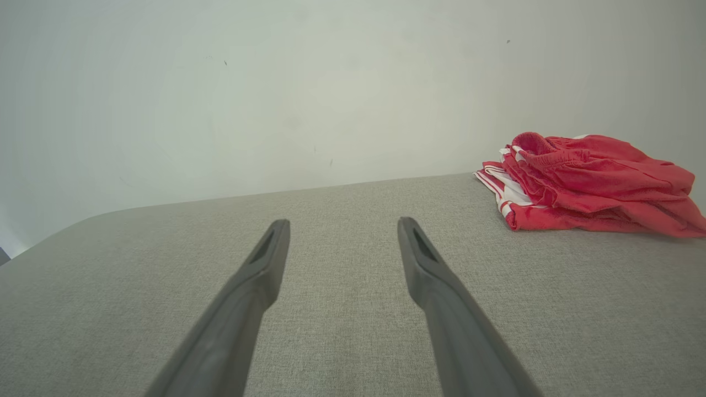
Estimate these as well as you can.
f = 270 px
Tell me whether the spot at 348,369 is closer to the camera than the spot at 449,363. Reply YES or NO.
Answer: NO
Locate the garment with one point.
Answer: 590,185
